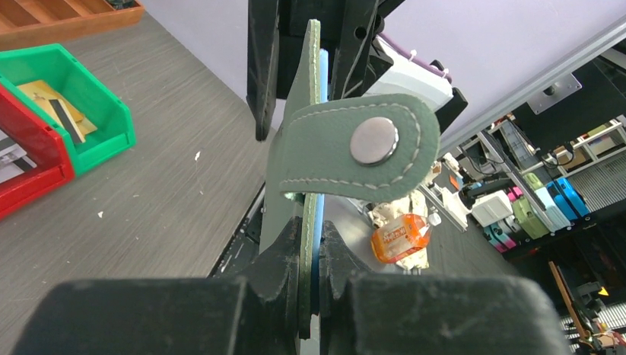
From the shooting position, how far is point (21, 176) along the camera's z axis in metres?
0.443

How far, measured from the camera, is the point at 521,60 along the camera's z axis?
2.458ft

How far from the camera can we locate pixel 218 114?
0.811m

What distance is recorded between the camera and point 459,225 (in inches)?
59.62

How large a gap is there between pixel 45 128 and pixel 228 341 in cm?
53.0

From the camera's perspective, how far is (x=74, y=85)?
53.0 cm

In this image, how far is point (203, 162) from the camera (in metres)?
0.692

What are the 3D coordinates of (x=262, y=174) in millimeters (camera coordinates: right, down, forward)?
(-122, -8, 803)

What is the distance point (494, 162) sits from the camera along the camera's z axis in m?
1.031

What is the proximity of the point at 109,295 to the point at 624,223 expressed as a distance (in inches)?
226.54

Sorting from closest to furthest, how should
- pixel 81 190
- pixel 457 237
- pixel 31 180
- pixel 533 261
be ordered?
1. pixel 31 180
2. pixel 81 190
3. pixel 457 237
4. pixel 533 261

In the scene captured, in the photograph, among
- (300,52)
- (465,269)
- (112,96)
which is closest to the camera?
(300,52)

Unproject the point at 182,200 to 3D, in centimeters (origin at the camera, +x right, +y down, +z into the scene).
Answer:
(-24.1, 4.3, 60.4)

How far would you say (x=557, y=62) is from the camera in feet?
2.405

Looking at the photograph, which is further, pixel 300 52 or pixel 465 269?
pixel 465 269

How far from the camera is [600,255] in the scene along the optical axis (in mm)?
4176

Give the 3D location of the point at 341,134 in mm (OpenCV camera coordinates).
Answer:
(8, -12, 92)

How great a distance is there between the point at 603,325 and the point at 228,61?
3.337 m

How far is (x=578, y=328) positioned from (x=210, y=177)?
2968 mm

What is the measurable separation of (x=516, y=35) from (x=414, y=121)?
830mm

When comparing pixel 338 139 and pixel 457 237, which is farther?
pixel 457 237

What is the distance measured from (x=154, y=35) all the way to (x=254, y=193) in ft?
1.529
